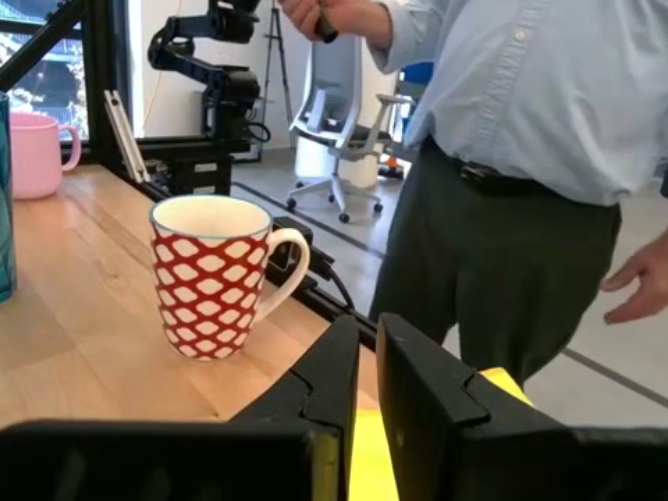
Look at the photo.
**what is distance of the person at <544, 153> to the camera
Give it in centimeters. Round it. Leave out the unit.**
60

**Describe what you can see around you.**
A wooden table holds a white mug with a red lattice pattern, with a pink mug and part of a teal object further left. A person in a light blue shirt and dark trousers stands beside the table. Behind them are a black robot arm, an office chair and a window.

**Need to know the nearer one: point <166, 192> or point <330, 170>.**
point <166, 192>

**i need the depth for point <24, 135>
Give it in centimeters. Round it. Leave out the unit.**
51

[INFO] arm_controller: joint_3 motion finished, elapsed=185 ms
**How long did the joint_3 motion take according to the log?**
185 ms

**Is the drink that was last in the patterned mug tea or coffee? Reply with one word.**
Unknown

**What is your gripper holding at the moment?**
Nothing that can be seen.

